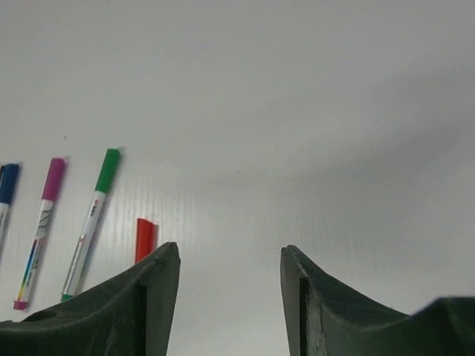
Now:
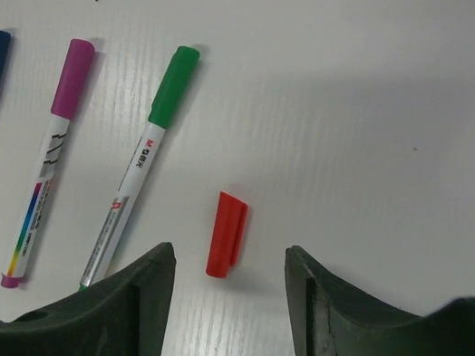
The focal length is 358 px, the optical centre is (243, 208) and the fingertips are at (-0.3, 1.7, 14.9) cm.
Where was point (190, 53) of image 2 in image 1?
[115, 151]
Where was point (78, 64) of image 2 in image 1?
[56, 170]
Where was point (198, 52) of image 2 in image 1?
[118, 150]
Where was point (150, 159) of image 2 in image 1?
[98, 211]
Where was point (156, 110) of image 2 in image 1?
[99, 183]
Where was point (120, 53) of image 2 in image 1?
[79, 161]
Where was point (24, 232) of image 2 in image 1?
[27, 271]
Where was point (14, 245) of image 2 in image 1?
[21, 281]
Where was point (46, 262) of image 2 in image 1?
[41, 289]
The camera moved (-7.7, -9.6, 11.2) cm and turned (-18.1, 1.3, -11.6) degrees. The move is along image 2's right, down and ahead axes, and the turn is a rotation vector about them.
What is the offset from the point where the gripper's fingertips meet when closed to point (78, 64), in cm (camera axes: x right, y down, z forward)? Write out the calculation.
Same point in image 1: (56, 170)
Lens distortion: small
With the camera's turn undone = (56, 170) rotated by (18.1, -1.3, 11.6) degrees = (50, 2)
Shift in y = 2 - 64 = -62 px
Pixels from centre = 2 - 208 = -206 px
Depth = (focal length * move down - pixels from centre * move ahead) / shift = (358 * (-9.6) - (-206) * 11.2) / (-62) = (-3436.8 - (-2307.2)) / (-62) = -1129.6 / (-62) = 18.2 cm
Right of the camera = (x - centre x) * depth / focal length = (78 - 243) * 18.2 / 358 = -8.4 cm
Down from the camera = (y - centre y) * depth / focal length = (64 - 208) * 18.2 / 358 = -7.3 cm
From the fingertips = (right, down, depth) - fingertips = (-8.4, -7.3, 18.2) - (-0.3, 1.7, 14.9) = (-8.1, -9.0, 3.3) cm
Between the fingers? no
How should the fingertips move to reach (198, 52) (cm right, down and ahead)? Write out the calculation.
Same point in image 1: (118, 150)
Lens distortion: small
With the camera's turn undone = (118, 150) rotated by (18.1, -1.3, 11.6) degrees = (121, -7)
Shift in x = 121 - 198 = -77 px
Pixels from centre = 121 - 243 = -122 px
Depth = (focal length * move right - pixels from centre * move ahead) / shift = (358 * (-7.7) - (-122) * 11.2) / (-77) = (-2756.6 - (-1366.4)) / (-77) = -1390.2 / (-77) = 18.1 cm
Right of the camera = (x - centre x) * depth / focal length = (198 - 243) * 18.1 / 358 = -2.3 cm
Down from the camera = (y - centre y) * depth / focal length = (52 - 208) * 18.1 / 358 = -7.9 cm
From the fingertips = (right, down, depth) - fingertips = (-2.3, -7.9, 18.1) - (-0.3, 1.7, 14.9) = (-2.0, -9.6, 3.2) cm
Between the fingers? no
